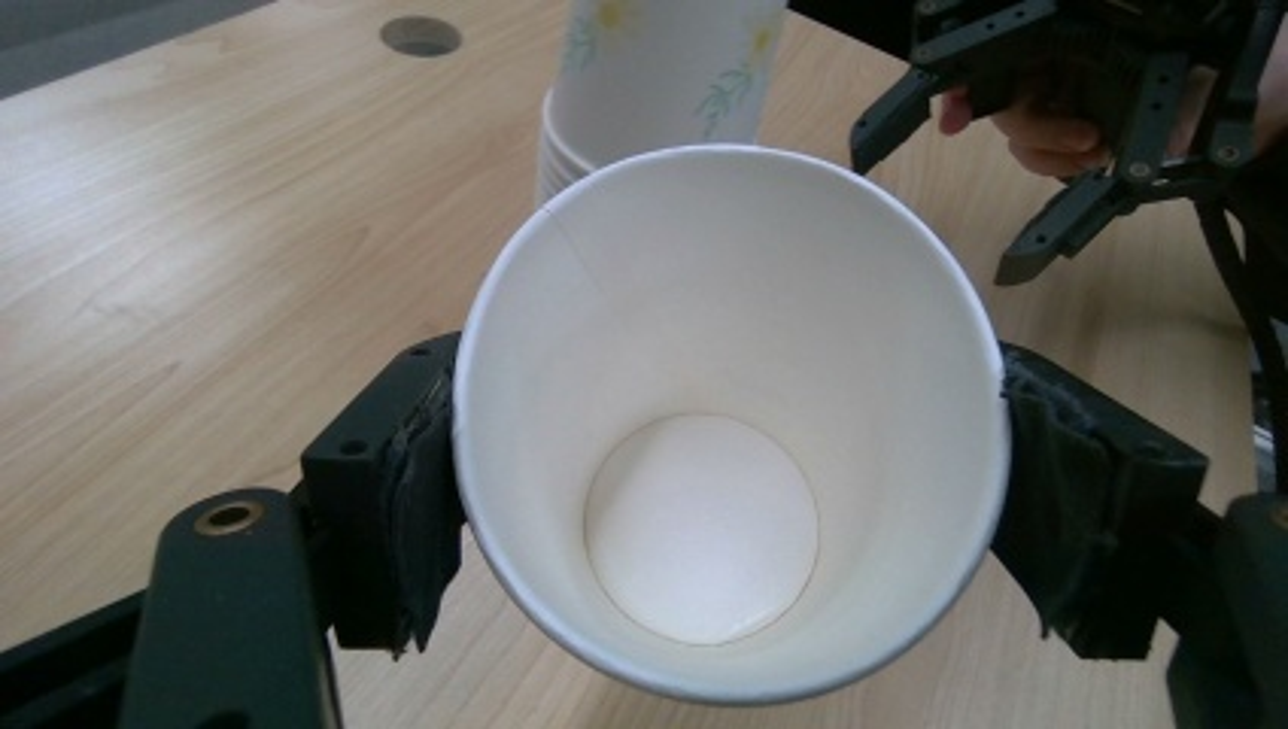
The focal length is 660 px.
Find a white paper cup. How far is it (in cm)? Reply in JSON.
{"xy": [736, 441], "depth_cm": 14.6}
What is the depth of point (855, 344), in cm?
10.9
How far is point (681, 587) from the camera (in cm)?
12.7
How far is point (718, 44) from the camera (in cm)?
17.1
